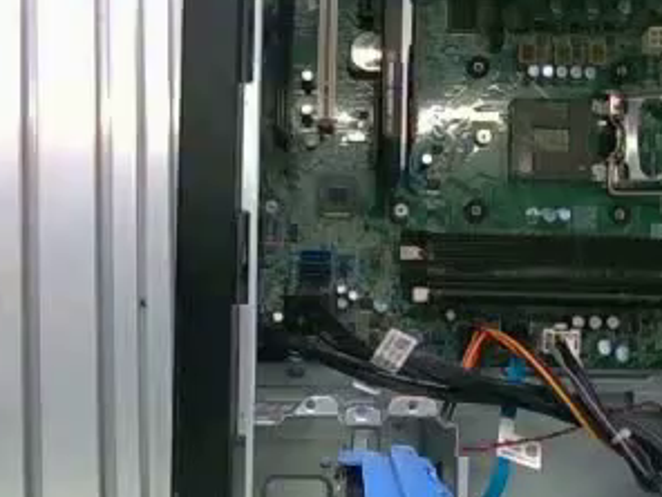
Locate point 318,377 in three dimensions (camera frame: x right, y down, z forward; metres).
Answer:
(-0.006, 0.068, 0.461)

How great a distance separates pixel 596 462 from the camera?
466 mm

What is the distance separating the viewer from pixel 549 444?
46.7 cm

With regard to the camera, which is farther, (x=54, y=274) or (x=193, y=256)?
(x=54, y=274)

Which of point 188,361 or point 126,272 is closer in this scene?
point 188,361

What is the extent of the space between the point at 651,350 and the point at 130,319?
275mm

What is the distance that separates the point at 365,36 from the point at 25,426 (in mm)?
272

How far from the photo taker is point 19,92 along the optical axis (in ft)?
1.61

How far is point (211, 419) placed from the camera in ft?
0.97

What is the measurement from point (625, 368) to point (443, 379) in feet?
0.40

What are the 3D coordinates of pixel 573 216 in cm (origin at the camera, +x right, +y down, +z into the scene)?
(12.6, -1.6, 46.3)

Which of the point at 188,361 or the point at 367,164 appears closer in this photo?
the point at 188,361

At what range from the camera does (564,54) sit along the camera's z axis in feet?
1.55

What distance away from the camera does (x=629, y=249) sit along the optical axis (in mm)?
454

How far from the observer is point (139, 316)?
0.48m

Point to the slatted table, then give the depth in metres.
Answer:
(23, 242), 0.482 metres

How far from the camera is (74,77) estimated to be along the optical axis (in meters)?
0.49

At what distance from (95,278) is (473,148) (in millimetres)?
211
